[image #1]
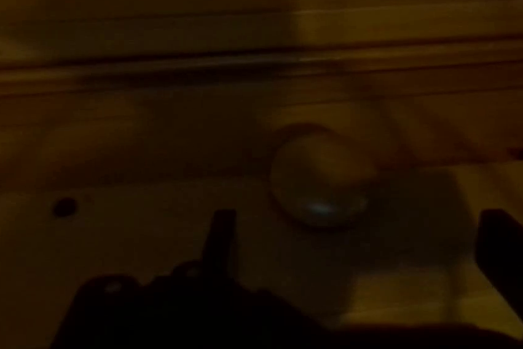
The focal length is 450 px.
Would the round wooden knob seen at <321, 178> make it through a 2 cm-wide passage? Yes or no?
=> No
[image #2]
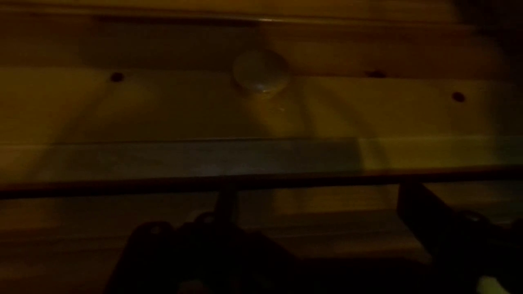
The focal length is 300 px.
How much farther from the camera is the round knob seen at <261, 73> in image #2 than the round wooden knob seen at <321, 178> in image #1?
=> 4.4 cm
